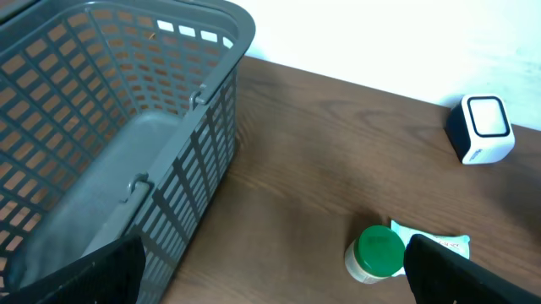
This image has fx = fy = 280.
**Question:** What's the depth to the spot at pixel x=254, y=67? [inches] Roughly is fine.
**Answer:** 28 inches

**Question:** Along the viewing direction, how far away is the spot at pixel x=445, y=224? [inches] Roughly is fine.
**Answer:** 19 inches

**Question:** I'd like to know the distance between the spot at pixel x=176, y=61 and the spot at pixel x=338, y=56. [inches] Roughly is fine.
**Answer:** 15 inches

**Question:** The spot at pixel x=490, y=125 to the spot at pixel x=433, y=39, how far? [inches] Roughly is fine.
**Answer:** 8 inches

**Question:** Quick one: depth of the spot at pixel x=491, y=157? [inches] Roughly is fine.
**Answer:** 21 inches

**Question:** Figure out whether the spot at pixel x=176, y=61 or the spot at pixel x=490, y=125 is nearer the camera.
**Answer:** the spot at pixel x=176, y=61

